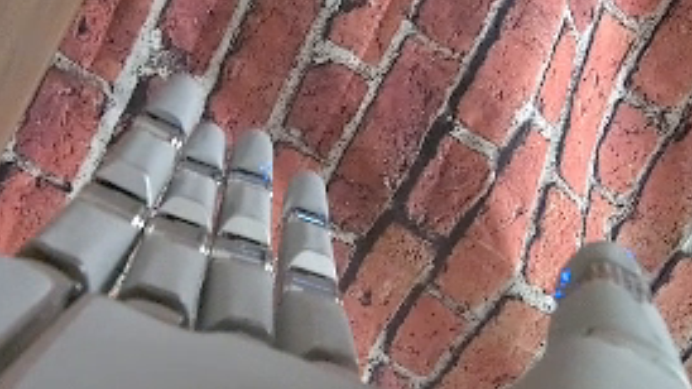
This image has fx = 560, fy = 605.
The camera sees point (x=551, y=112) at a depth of 58 centimeters.
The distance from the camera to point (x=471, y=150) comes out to 55 centimeters.
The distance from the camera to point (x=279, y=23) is 52 centimeters.
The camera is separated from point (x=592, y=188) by 64 centimeters.
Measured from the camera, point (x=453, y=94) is 54 centimeters away.
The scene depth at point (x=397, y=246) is 58 centimeters.
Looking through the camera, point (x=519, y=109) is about 55 centimeters away.
